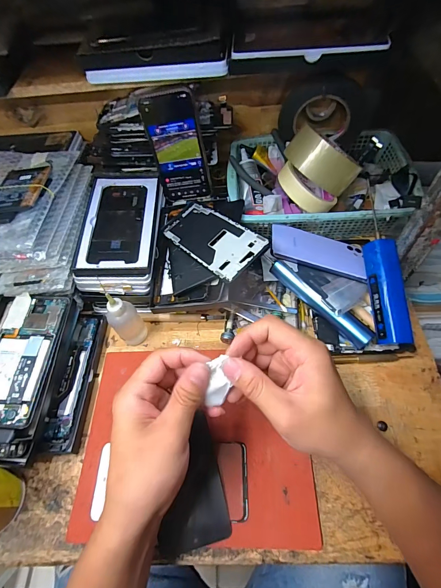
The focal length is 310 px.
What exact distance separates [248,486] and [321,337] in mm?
195

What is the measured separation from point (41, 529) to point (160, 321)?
25.7cm

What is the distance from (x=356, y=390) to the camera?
368 millimetres

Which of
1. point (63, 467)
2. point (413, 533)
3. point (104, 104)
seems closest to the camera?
point (413, 533)

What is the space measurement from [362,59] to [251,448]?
50.2 cm

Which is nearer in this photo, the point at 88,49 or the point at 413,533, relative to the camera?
the point at 413,533

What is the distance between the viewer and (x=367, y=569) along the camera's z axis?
360mm

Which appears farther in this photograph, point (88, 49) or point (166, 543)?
point (88, 49)

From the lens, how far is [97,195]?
0.448 metres

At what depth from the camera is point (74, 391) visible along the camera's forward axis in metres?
0.380

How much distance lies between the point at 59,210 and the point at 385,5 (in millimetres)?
463

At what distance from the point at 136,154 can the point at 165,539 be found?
1.580 ft

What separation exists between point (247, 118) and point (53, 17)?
0.284 meters

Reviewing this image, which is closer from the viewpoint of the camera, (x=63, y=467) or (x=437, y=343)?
(x=63, y=467)

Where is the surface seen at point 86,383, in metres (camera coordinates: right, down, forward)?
(-0.170, 0.114, 0.390)

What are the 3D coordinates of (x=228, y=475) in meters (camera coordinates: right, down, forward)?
(0.008, 0.193, 0.327)

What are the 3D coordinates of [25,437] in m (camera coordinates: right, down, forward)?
(-0.212, 0.156, 0.334)

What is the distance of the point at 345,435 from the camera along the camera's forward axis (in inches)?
9.28

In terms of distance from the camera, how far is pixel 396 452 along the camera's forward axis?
0.245 metres

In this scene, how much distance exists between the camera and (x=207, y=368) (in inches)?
9.76

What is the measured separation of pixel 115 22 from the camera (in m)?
0.368

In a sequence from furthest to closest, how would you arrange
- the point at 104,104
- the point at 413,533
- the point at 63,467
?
the point at 104,104
the point at 63,467
the point at 413,533

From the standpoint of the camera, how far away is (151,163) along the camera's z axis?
457mm
